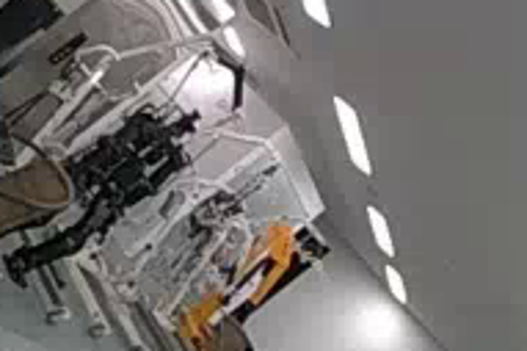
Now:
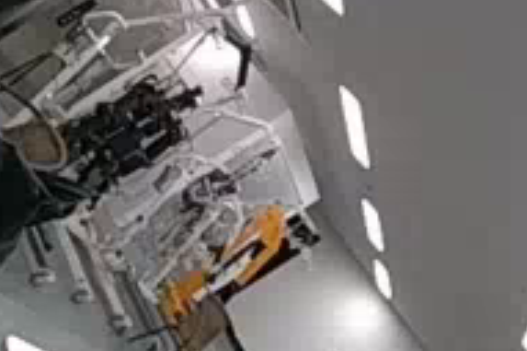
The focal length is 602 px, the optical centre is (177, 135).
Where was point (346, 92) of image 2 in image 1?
[341, 103]
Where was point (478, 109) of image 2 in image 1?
[473, 107]
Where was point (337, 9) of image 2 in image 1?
[324, 22]
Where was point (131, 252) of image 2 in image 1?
[143, 282]
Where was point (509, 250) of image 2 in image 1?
[519, 243]
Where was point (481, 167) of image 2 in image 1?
[482, 163]
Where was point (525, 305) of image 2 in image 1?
out of view
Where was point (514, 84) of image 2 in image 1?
[505, 79]
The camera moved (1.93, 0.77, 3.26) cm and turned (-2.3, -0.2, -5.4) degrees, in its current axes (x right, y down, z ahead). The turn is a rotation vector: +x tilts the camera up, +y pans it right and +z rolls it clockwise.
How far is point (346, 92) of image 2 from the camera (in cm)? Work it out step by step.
Match in image 1: (341, 103)
Lens distortion: small
Without the rotation = (341, 103) rotated by (2.3, 0.2, 5.4) degrees = (347, 94)
Shift in y = 94 - 92 = 2 px, too small to triangulate
Depth ≈ 540.8 cm
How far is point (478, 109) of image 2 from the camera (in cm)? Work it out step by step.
Match in image 1: (473, 107)
Lens distortion: small
Without the rotation = (473, 107) rotated by (2.3, 0.2, 5.4) degrees = (479, 111)
Shift in y = 111 - 109 = 2 px, too small to triangulate
Depth ≈ 352.0 cm
